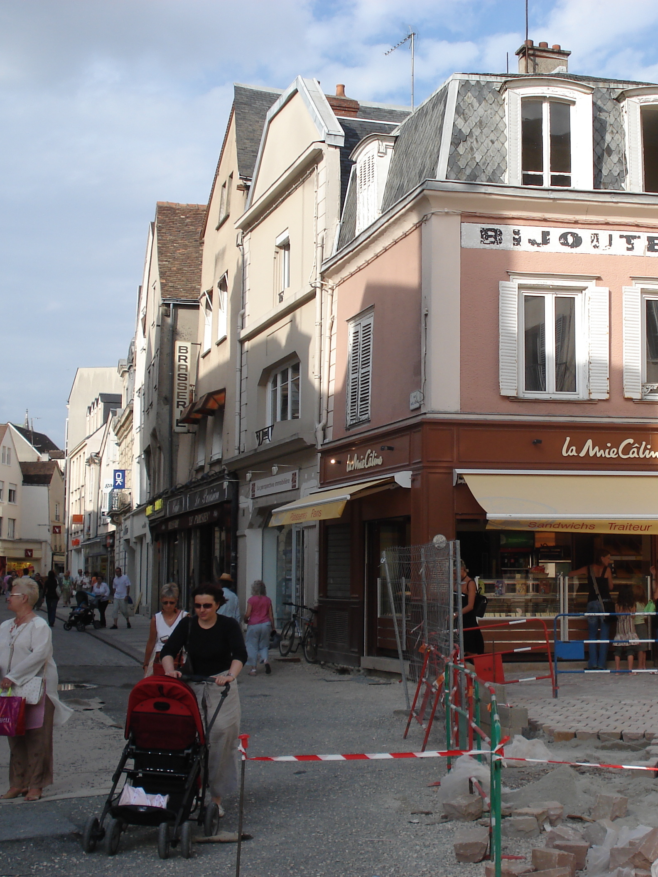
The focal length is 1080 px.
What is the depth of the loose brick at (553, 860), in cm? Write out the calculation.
Opposite edges: (531, 858), (575, 861)
Physical size ≈ 22.6 cm
Size in pixels = √((575 - 531)² + (861 - 858)²) = 44 px
Depth = focal length · physical size / size in pixels = 1080 · 22.6 / 44 = 554.7 cm
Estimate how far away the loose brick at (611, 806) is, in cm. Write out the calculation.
Opposite edges: (591, 807), (627, 807)
Physical size ≈ 23.0 cm
Size in pixels = 627 - 591 = 36 px
Depth = focal length · physical size / size in pixels = 1080 · 23.0 / 36 = 690.0 cm
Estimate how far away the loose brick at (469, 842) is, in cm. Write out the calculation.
Opposite edges: (471, 828), (471, 862)
Physical size ≈ 19.4 cm
Size in pixels = 862 - 828 = 34 px
Depth = focal length · physical size / size in pixels = 1080 · 19.4 / 34 = 616.2 cm
